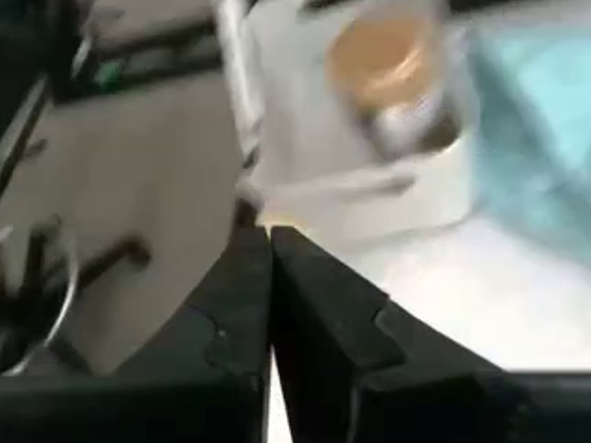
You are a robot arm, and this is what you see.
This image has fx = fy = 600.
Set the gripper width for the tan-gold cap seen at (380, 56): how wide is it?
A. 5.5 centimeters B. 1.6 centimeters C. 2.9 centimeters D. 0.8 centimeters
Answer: A
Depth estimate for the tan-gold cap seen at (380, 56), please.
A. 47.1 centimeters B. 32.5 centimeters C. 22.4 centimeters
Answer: B
